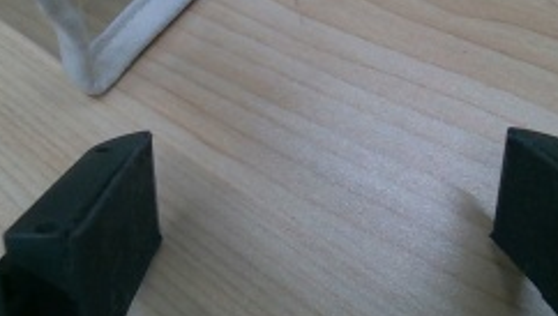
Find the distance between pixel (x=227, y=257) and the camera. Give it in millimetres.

105

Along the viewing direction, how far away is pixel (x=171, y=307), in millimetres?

101

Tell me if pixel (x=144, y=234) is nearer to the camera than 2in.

no

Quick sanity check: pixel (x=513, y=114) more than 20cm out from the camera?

no

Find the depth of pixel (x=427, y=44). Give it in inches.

5

